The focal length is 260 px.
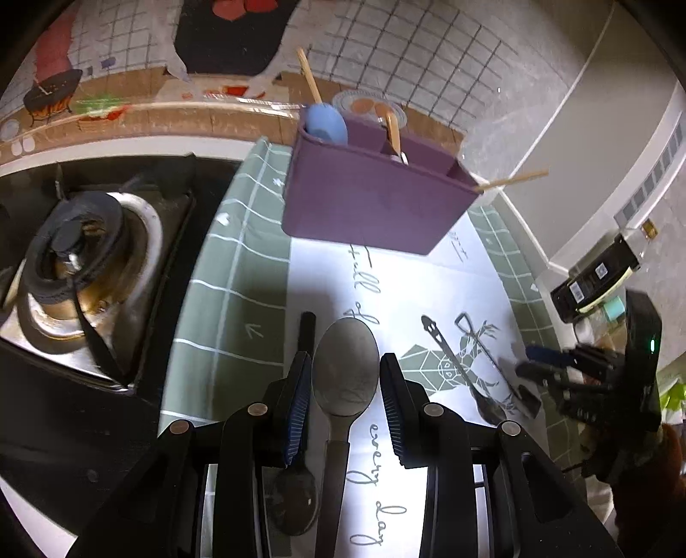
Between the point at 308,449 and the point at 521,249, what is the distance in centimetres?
45.0

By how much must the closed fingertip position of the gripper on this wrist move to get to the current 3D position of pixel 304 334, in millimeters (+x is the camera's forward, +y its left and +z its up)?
(69, 31, 1)

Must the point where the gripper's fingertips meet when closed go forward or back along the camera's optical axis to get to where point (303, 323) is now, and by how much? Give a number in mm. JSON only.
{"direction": "forward", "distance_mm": 74}

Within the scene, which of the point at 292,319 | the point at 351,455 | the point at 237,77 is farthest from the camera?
the point at 237,77

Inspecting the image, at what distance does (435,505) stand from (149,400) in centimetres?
17.0

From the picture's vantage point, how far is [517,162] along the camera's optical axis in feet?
1.29

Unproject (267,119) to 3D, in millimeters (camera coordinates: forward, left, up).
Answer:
(312, 112, 248)

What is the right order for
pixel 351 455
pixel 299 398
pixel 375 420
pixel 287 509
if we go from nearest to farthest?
pixel 299 398 < pixel 287 509 < pixel 351 455 < pixel 375 420

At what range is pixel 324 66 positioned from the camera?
0.856 feet

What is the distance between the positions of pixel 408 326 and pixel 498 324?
14.2 cm

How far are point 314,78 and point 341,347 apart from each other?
1.160 ft

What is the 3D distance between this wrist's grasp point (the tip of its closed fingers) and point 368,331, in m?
0.02

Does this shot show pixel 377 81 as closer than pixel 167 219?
No

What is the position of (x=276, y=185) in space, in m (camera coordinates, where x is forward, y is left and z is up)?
(0.284, 0.080, 0.123)

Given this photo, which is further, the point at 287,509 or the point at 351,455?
the point at 351,455

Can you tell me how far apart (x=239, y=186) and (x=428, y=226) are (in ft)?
0.67

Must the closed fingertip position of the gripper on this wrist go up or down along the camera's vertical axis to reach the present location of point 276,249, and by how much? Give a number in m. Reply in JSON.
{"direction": "up", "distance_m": 0.073}

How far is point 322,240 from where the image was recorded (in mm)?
259

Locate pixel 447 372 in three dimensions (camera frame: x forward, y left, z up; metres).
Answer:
(0.223, -0.096, -0.076)

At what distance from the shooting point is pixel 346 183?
0.675ft

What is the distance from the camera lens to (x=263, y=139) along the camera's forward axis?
0.32 m

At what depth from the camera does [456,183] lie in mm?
216

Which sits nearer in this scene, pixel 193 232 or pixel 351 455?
pixel 351 455

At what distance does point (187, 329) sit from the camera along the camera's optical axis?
151mm

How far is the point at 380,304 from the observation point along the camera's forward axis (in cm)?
24.1

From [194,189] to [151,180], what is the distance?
0.06 metres

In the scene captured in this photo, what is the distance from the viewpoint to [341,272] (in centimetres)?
24.6
